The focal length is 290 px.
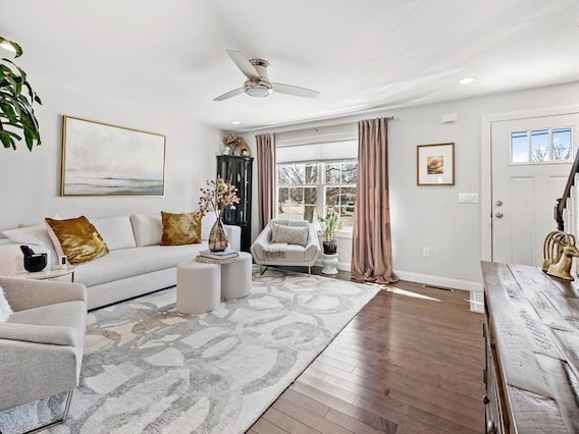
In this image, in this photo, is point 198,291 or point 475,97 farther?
point 475,97

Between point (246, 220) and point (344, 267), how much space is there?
1956mm

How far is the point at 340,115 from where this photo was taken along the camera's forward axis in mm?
4362

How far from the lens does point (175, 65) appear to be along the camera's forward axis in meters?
2.86

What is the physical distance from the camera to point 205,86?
133 inches

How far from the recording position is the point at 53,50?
263 cm

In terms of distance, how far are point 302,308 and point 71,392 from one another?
191cm

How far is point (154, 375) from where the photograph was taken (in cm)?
186

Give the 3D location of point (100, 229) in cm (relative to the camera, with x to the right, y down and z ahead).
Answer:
(-227, 15, 356)

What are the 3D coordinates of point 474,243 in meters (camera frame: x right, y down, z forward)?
(2.33, 0.34, 3.52)

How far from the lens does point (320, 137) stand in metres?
4.71

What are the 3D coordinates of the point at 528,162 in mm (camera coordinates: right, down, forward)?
(2764, -629, 3212)

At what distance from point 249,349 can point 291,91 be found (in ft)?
7.54

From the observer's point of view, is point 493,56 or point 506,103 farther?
point 506,103

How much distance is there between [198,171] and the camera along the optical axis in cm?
508

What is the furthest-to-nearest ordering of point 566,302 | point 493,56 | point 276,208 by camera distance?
point 276,208 → point 493,56 → point 566,302

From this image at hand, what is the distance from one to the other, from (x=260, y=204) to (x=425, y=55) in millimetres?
3414

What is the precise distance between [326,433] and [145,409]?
0.96 metres

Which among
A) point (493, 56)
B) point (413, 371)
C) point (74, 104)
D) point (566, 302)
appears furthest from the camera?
point (74, 104)

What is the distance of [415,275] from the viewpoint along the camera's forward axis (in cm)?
391

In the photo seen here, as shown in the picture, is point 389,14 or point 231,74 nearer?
point 389,14

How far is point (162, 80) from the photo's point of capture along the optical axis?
3.26 m

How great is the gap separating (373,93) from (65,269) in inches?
140
